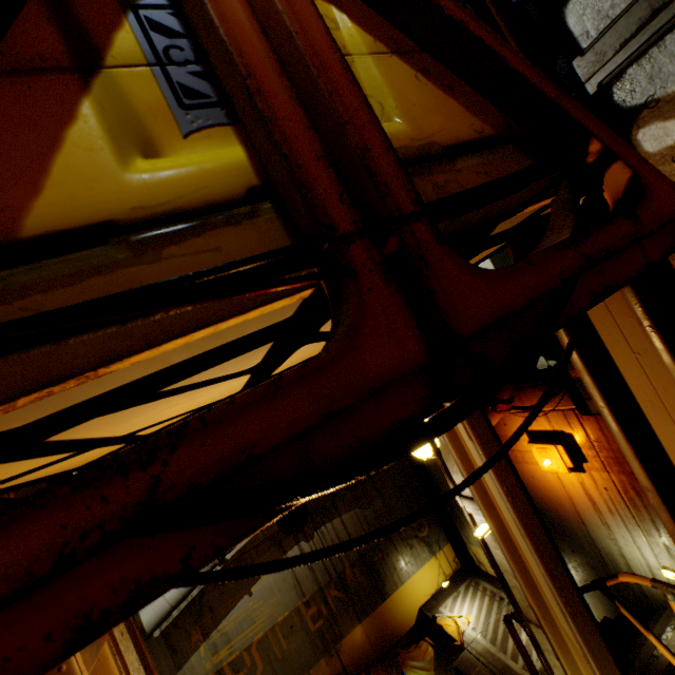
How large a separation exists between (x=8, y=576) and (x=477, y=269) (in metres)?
0.86

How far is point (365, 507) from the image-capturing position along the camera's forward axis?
976 centimetres

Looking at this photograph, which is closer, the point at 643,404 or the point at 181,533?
the point at 181,533

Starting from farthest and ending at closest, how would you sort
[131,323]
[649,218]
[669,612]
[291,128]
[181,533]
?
[669,612]
[649,218]
[291,128]
[131,323]
[181,533]

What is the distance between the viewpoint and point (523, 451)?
664 cm

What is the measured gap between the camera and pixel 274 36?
772 mm

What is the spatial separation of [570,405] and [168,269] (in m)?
6.37

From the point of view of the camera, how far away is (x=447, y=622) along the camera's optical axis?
28.2 ft

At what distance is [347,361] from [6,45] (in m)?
0.92

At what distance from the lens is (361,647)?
8820mm

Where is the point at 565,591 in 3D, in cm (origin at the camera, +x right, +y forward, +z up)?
(216, 320, -240)

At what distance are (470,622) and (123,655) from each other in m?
8.77

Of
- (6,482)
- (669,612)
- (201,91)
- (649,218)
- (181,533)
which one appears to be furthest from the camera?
(669,612)

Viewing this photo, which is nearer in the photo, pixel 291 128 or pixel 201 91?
pixel 291 128

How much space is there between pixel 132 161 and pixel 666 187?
156 cm

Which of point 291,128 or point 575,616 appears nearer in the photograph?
point 291,128

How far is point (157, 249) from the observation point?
67 cm

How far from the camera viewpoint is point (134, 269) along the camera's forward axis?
0.64m

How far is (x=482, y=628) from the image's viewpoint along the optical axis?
8.04 meters

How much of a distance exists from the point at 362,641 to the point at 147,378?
37.0ft

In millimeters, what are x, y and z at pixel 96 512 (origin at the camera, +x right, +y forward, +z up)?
(-293, 411, -212)

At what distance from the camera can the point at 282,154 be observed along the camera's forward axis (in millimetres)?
632

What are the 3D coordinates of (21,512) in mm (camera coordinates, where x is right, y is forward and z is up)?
(-363, 388, -201)
